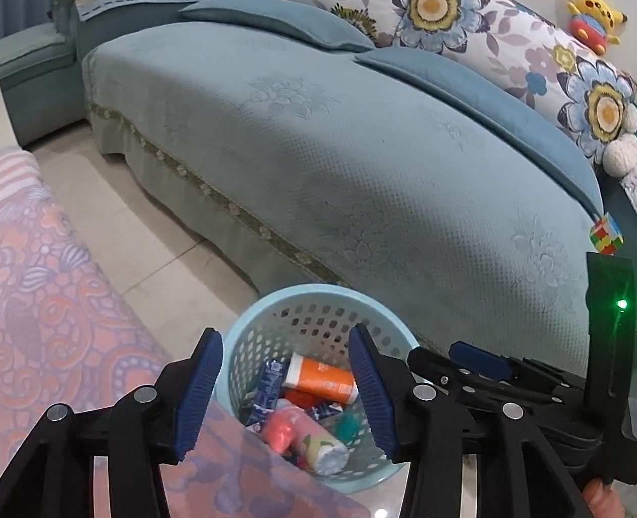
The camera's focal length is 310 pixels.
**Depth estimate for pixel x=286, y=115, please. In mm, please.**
Roughly 409 mm

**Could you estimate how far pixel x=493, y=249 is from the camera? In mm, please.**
Roughly 339 mm

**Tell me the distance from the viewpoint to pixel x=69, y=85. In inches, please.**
Roughly 28.9 in

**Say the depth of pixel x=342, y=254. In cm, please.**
Roughly 46.8 cm

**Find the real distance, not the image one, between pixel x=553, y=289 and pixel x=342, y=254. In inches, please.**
Roughly 12.4 in

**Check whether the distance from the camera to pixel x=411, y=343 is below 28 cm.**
No

